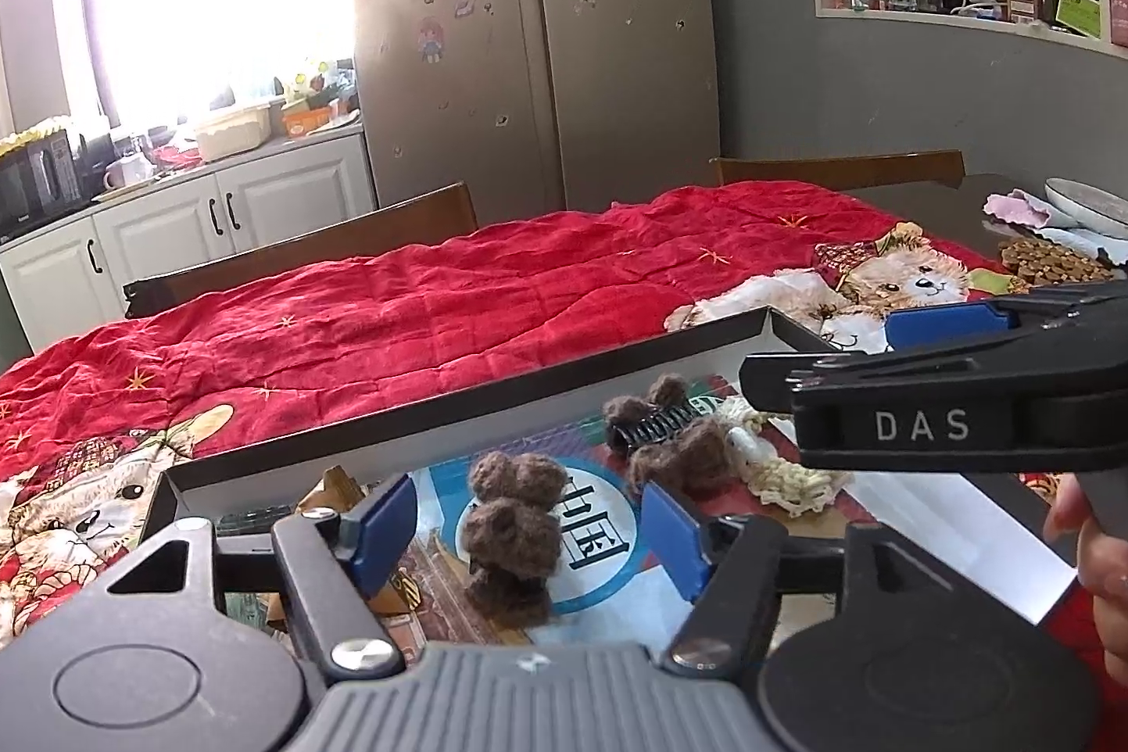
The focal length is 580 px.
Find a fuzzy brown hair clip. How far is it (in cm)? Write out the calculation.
Location: (513, 542)
Edges: (463, 535), (560, 544)
Apparent size = √((560 - 463)² + (544 - 535)²) = 97 px
Physical size ≈ 3.0 cm
Distance = focal length · physical size / apparent size = 580 · 3.0 / 97 = 17.9 cm
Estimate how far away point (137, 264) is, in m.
1.48
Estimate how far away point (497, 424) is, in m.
0.27
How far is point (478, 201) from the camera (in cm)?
136.0
